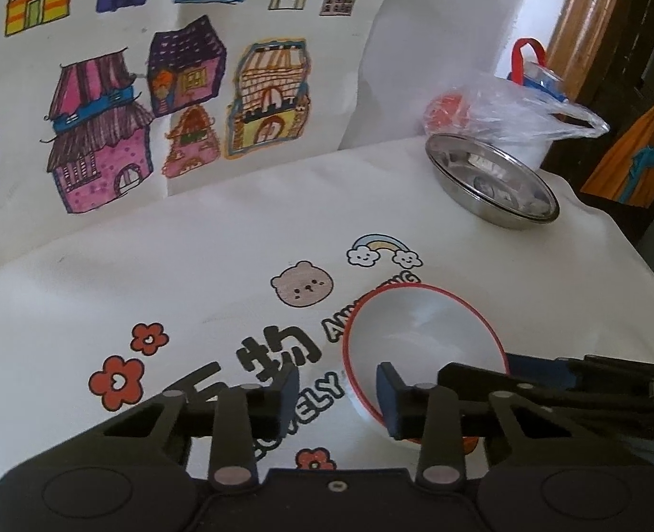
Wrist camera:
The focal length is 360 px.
1. i need the depth for point (420, 297)
[centimetres] Write numbers in words.
eighteen centimetres
2. Checking: how far is point (537, 446) from my camera right now (centimetres)? Write numbers in words.
six centimetres
3. depth from camera for point (166, 446)
[centimetres] Write numbers in words.
seven centimetres
4. what is distance of point (144, 214) to the camera
[centimetres] Write numbers in words.
twenty-four centimetres
5. Please estimate how far point (537, 446) lies from point (574, 233). [centimetres] Write numbers in words.
forty-one centimetres
6. How long would a straight line from point (420, 297) to point (550, 116) be (centimetres)? Write numbers in words.
thirty-three centimetres
7. In the actual world, point (80, 78) is how far from point (144, 214) (centimetres)? Write numbers in words.
twelve centimetres
8. what depth is point (550, 116) at
[centimetres] Write numbers in words.
thirty-four centimetres
